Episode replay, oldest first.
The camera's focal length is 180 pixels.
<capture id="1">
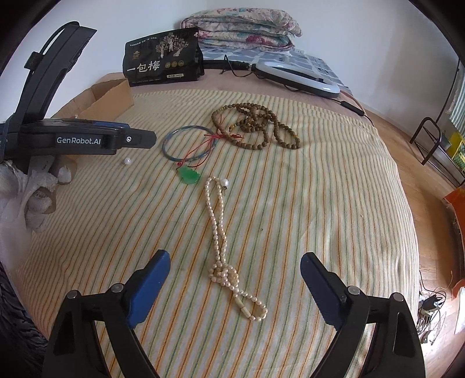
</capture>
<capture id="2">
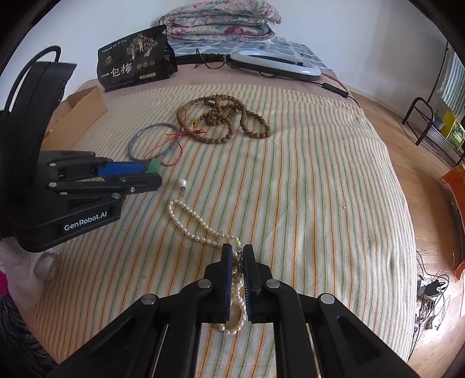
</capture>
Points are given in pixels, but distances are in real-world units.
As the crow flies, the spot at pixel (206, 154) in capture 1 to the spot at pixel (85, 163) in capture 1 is 19.5 cm.
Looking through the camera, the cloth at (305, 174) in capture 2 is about 17.7 cm away.
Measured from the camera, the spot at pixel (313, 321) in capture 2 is 5.6 cm away.
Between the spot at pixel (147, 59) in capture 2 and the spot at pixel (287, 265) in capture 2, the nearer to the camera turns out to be the spot at pixel (287, 265) in capture 2.
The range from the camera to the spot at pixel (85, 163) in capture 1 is 20.0 cm.
